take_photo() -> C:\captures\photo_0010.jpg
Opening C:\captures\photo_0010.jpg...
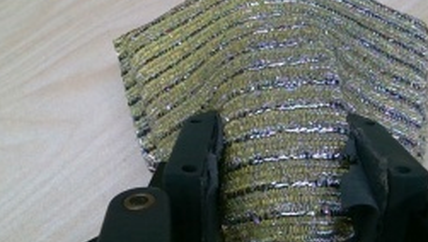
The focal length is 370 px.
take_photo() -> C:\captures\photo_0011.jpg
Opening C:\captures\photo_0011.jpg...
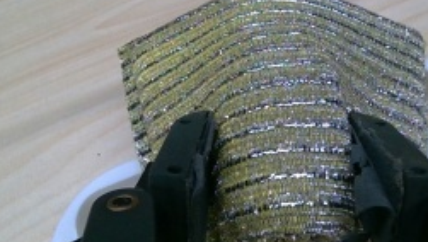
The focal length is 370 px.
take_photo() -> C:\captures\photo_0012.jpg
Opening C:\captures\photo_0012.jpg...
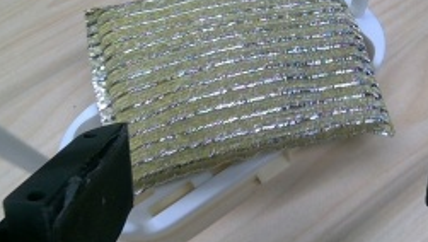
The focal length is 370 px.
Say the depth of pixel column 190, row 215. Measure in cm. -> 16.4 centimeters
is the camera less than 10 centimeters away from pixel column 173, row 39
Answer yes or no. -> no
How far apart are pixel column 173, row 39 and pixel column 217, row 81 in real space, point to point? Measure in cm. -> 3.0 centimeters
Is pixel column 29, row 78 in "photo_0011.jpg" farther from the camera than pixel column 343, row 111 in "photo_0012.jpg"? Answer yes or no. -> yes
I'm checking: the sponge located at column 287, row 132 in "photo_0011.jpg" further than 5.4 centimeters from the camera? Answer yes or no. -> yes
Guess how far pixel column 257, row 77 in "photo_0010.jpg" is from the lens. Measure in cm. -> 10.3 centimeters
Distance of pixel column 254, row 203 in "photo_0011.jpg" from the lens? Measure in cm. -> 8.6 centimeters
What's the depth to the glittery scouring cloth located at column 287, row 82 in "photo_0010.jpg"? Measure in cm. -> 9.9 centimeters
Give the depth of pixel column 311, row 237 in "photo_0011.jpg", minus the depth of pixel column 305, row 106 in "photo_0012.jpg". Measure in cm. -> -6.8 centimeters
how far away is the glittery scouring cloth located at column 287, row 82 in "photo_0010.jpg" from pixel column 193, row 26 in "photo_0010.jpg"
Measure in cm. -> 5.2 centimeters
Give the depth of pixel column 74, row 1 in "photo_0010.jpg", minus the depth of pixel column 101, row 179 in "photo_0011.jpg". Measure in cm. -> 6.0 centimeters
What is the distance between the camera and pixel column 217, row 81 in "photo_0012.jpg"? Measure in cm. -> 16.0 centimeters
